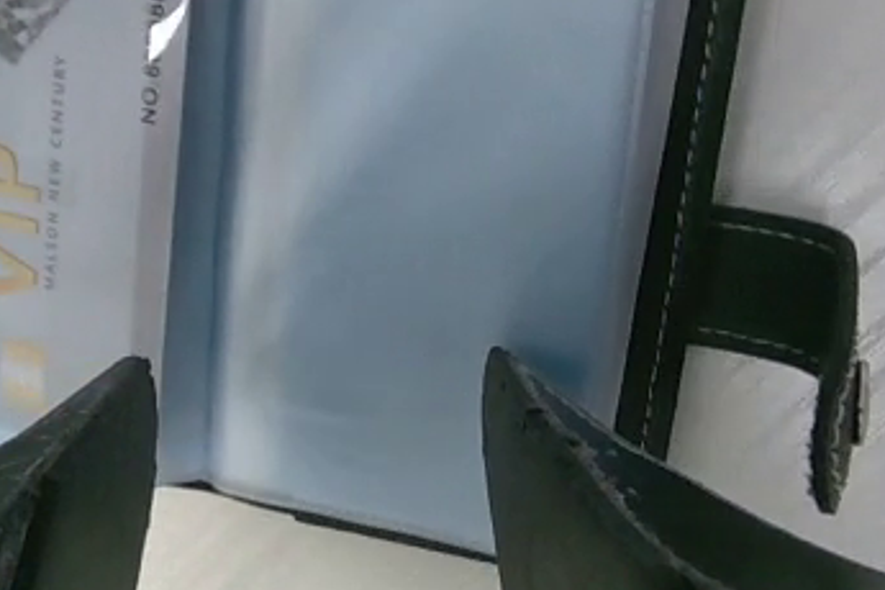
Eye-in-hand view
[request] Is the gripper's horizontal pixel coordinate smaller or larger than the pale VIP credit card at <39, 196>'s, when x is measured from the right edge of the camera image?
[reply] Smaller
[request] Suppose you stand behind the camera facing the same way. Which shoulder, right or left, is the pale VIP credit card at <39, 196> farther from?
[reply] Right
